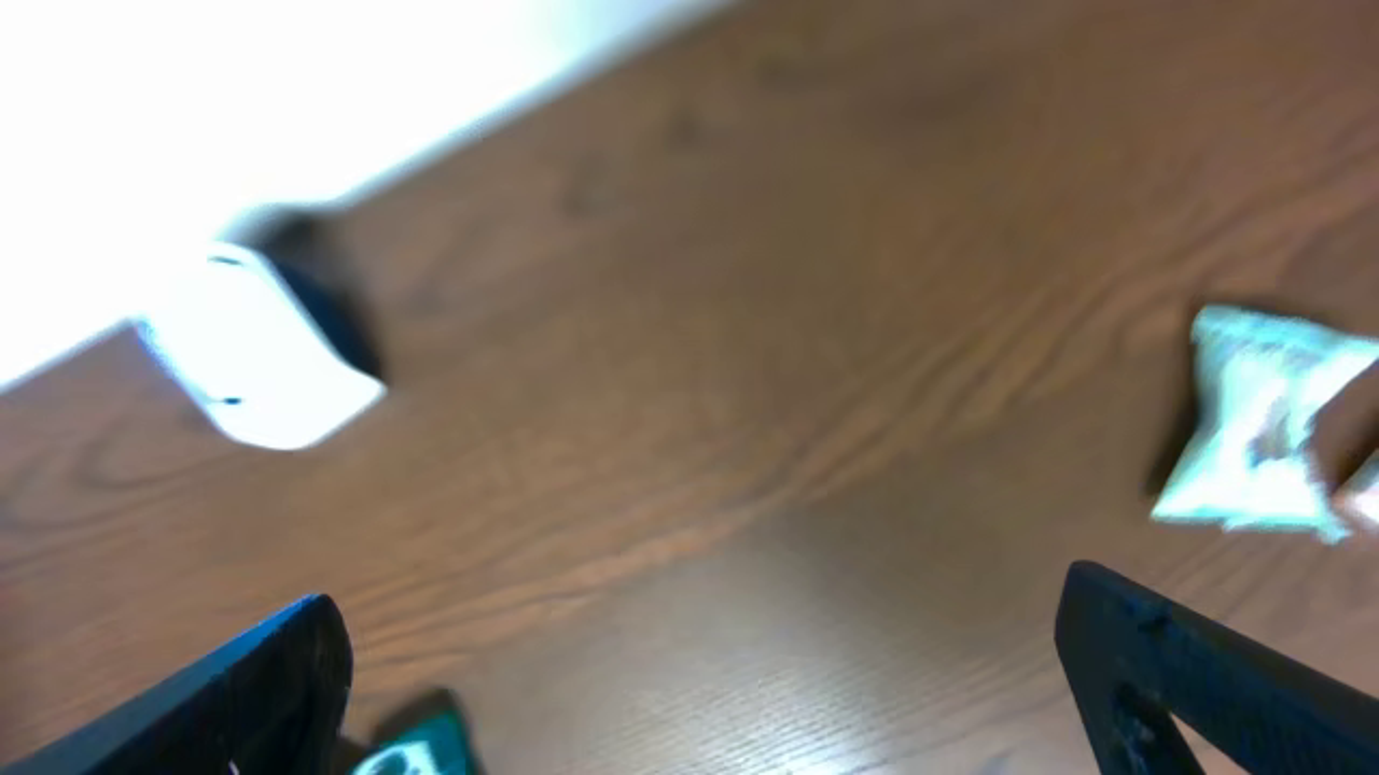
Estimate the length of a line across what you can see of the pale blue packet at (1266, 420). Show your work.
True span ≈ 13.3 cm
Endpoints: (1249, 528), (1284, 317)
Apparent span = √((1284 - 1249)² + (528 - 317)²) = 214 px
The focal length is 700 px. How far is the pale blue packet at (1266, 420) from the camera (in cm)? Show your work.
Distance = focal length · true span / apparent span = 700 · 13.3 / 214 = 43.5 cm
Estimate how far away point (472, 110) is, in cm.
50.5
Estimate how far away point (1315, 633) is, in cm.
40.2
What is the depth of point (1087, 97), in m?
0.475
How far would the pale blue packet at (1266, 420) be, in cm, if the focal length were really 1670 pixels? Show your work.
Distance = focal length · true span / apparent span = 1670 · 13.3 / 214 = 103.8 cm
